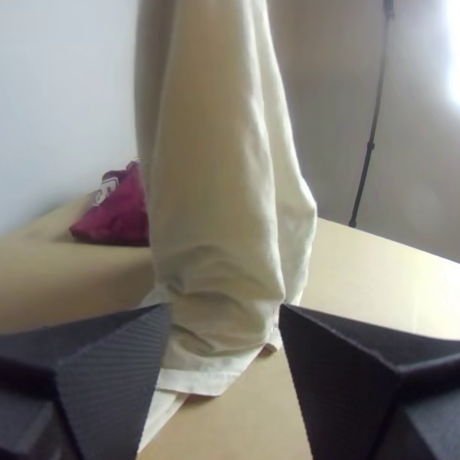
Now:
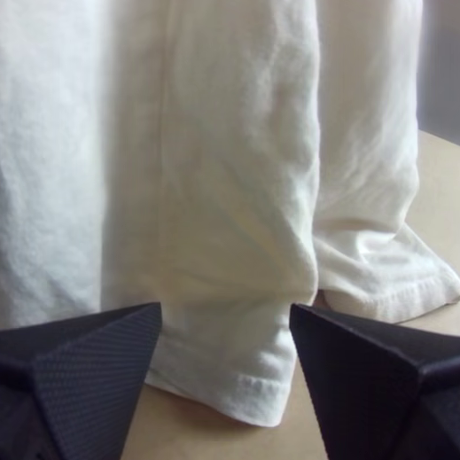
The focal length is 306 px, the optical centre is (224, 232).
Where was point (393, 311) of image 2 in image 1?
[191, 375]
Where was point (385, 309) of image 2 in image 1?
[185, 375]
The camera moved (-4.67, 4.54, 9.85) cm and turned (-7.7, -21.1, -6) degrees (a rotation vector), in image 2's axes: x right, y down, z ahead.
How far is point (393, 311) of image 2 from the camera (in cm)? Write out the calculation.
Same point in image 1: (191, 375)
Lens distortion: too large to triangulate
Depth: about 15.8 cm
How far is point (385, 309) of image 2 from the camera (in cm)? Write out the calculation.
Same point in image 1: (185, 375)
Lens distortion: too large to triangulate
Depth: about 15.8 cm
